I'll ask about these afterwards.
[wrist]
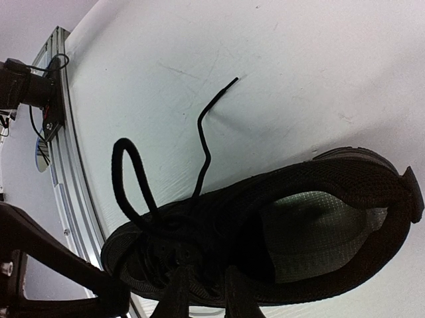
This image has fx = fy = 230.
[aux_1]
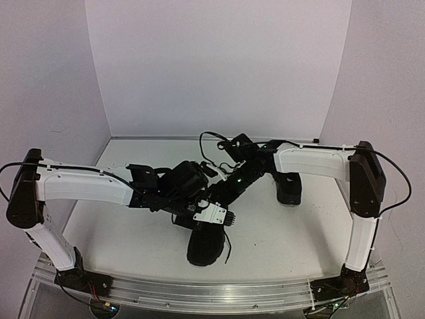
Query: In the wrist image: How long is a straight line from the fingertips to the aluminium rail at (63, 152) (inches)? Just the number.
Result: 14.2
